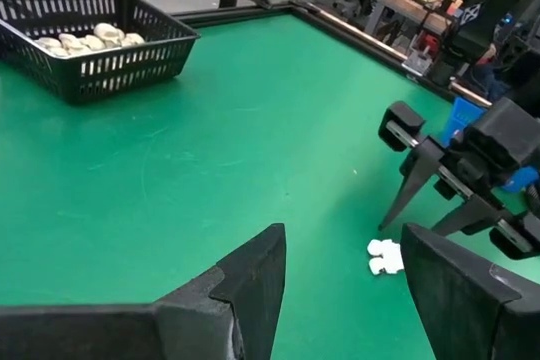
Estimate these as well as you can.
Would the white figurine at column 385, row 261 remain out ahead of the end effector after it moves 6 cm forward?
Yes.
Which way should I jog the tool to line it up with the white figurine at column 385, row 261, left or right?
I'd say right.
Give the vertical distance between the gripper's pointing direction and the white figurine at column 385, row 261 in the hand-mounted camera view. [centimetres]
Offset is 10.3 cm down.
